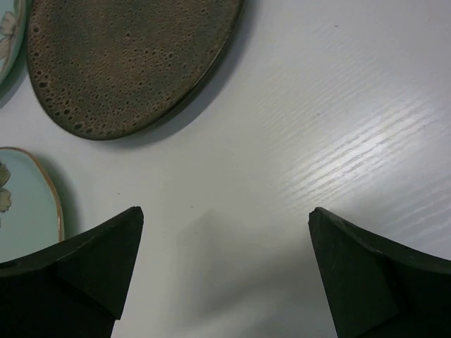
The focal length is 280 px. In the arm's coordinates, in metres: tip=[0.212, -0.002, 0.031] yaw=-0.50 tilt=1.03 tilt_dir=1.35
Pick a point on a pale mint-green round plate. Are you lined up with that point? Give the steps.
Pale mint-green round plate: pixel (11, 42)
Spot straight below the gripper: (253, 210)
Offset right in the picture ≈ -0.279 m
Offset up in the picture ≈ 0.189 m
Picture right, in the arm's axes = (cos(yaw), sin(yaw)) = (cos(-0.50), sin(-0.50)) = (0.878, -0.479)
Picture up, in the arm's axes = (-sin(yaw), cos(yaw)) = (0.479, 0.878)
Move = offset right × picture right + offset up × picture up = -0.279 × (0.878, -0.479) + 0.189 × (0.479, 0.878) = (-0.154, 0.300) m
New position = tip + move = (0.212, -0.002) + (-0.154, 0.300) = (0.058, 0.298) m
Length of the move = √((-0.154)² + 0.300²) = 0.337 m
Lined up (within 0.02 m)? 0.337 ≥ 0.02, so no
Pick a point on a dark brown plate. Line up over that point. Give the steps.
Dark brown plate: pixel (113, 63)
Spot straight below the gripper: (253, 210)
Offset right in the picture ≈ -0.125 m
Offset up in the picture ≈ 0.130 m
Picture right, in the arm's axes = (cos(yaw), sin(yaw)) = (cos(-0.50), sin(-0.50)) = (0.878, -0.479)
Picture up, in the arm's axes = (-sin(yaw), cos(yaw)) = (0.479, 0.878)
Move = offset right × picture right + offset up × picture up = -0.125 × (0.878, -0.479) + 0.130 × (0.479, 0.878) = (-0.047, 0.174) m
New position = tip + move = (0.212, -0.002) + (-0.047, 0.174) = (0.165, 0.172) m
Length of the move = √((-0.047)² + 0.174²) = 0.180 m
Lined up already (within 0.02 m)? 0.180 ≥ 0.02, so no
